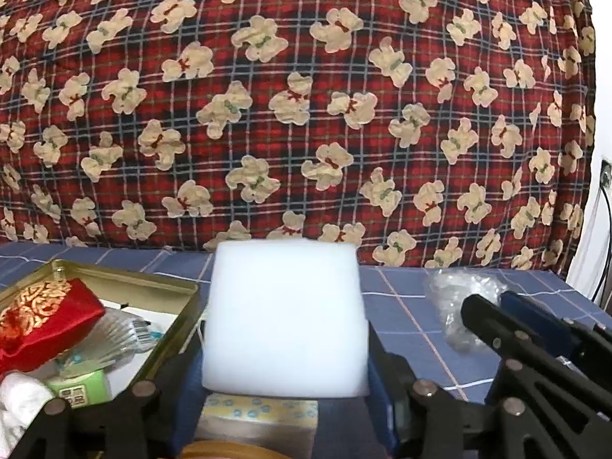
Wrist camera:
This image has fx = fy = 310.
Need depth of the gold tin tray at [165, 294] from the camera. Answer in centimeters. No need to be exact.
approximately 29 centimeters
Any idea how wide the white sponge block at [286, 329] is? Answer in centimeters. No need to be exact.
approximately 5 centimeters
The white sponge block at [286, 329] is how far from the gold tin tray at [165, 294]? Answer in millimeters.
approximately 228 millimeters
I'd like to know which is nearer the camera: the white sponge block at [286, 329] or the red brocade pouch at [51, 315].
the white sponge block
